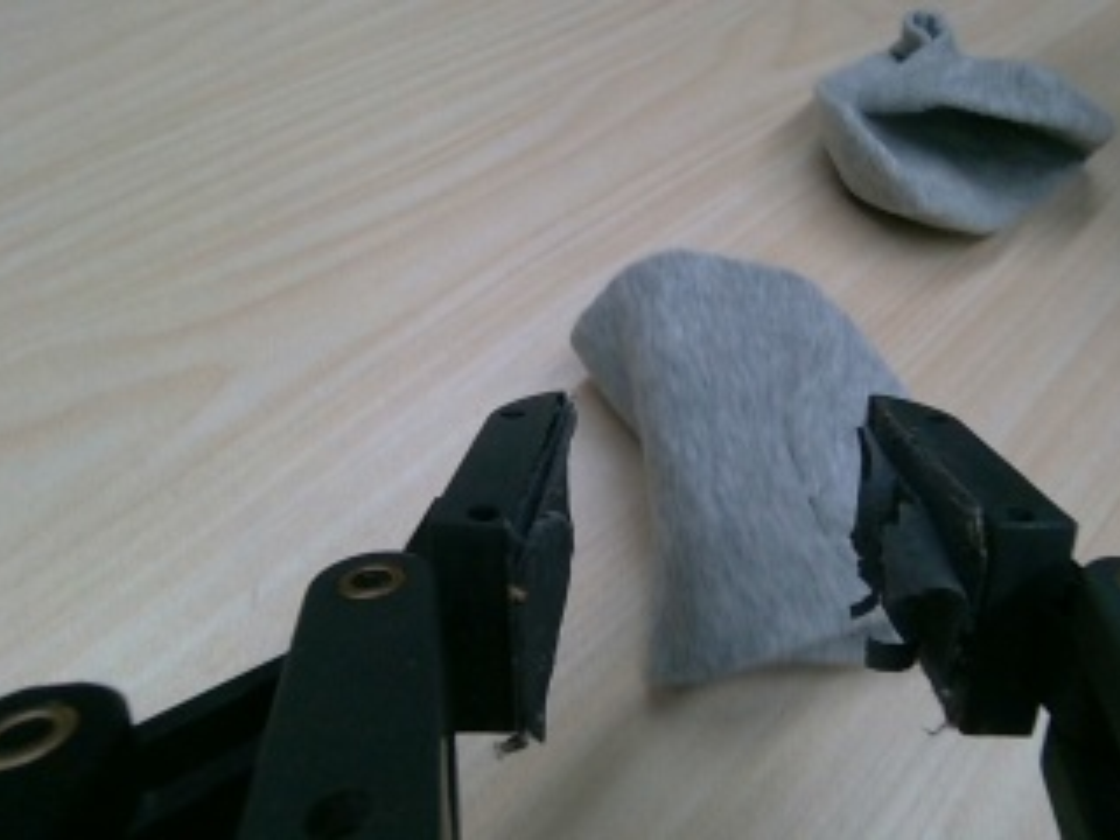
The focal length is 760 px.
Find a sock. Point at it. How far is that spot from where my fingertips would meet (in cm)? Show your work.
Where the fingertips would meet: at (723, 463), depth: about 11.2 cm
Sock: at (957, 131), depth: about 22.8 cm
Forward = object depth - fingertip depth = 22.8 - 11.2 = 11.6 cm
Right of the fingertips: about 8.2 cm
Down from the fingertips: about -9.4 cm
Total distance = sqrt(forward^2 + right^2 + down^2) = sqrt(11.6^2 + 8.2^2 + (-9.4)^2) = 17.0 cm
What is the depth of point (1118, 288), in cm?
22.0
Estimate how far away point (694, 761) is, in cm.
13.2
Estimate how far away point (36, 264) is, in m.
0.173
